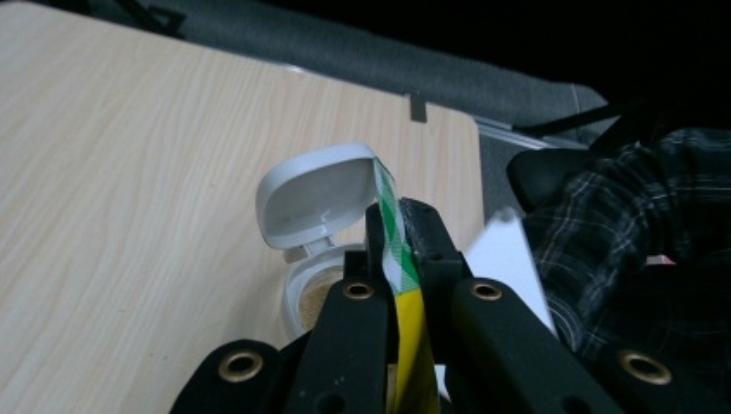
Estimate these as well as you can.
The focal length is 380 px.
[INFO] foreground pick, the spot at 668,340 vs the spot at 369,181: the spot at 369,181
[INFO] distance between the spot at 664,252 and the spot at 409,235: 393mm
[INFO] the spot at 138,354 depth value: 285mm
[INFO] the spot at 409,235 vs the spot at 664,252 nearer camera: the spot at 409,235
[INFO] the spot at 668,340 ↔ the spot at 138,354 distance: 488mm
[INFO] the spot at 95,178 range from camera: 350mm
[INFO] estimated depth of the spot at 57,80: 397mm
